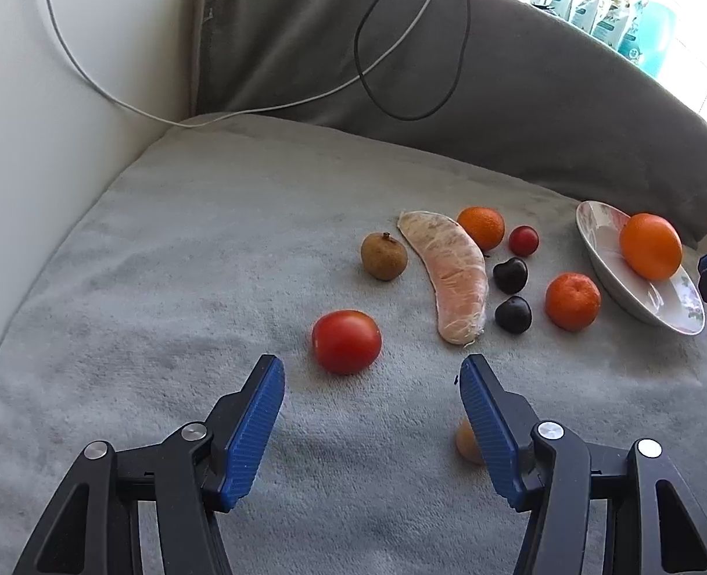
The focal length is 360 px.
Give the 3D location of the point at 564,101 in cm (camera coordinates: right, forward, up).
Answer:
(23.5, 31.0, 20.7)

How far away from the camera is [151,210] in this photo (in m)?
0.220

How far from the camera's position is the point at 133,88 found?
0.226m

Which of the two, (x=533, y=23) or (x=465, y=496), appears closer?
(x=465, y=496)

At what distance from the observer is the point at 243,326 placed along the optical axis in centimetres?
17.7

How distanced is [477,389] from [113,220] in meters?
0.244

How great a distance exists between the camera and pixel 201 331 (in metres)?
0.169

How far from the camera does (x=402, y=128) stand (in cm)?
36.1

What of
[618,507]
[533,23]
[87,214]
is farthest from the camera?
[533,23]

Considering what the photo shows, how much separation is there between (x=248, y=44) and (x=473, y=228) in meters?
0.282

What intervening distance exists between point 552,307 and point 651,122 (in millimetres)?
338

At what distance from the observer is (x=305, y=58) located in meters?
0.305

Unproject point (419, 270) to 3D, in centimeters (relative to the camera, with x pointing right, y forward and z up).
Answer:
(4.4, 23.6, 1.1)

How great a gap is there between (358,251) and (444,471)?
0.144 m

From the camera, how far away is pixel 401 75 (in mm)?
316

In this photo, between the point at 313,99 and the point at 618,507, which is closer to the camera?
the point at 618,507

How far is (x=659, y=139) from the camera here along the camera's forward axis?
1.027 ft

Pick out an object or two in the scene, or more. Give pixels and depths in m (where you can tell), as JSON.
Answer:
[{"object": "white panel", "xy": [2, 115]}, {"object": "small pale-orange fruit", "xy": [464, 443], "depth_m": 0.147}, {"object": "red tomato", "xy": [348, 342], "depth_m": 0.162}]
